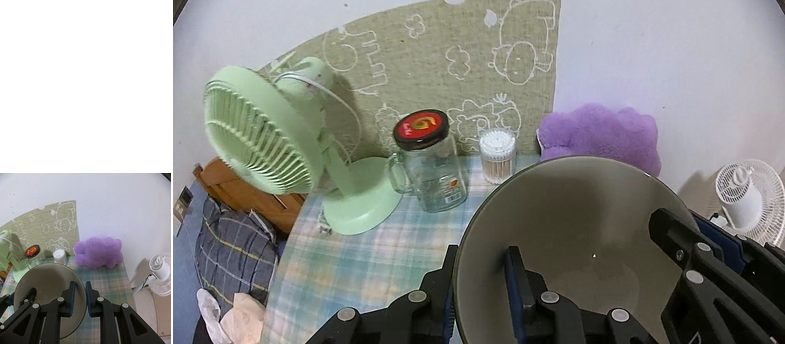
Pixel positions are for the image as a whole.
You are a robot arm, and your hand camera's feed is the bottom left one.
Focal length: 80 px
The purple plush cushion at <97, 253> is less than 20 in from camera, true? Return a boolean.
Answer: true
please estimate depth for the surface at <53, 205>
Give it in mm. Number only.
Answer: 246
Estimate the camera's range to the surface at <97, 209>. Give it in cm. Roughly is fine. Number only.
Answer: 27
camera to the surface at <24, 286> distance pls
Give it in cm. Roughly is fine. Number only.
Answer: 11
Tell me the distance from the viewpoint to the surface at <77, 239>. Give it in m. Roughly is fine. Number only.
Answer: 0.37
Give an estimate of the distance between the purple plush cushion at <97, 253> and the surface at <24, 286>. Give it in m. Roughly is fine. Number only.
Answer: 0.27
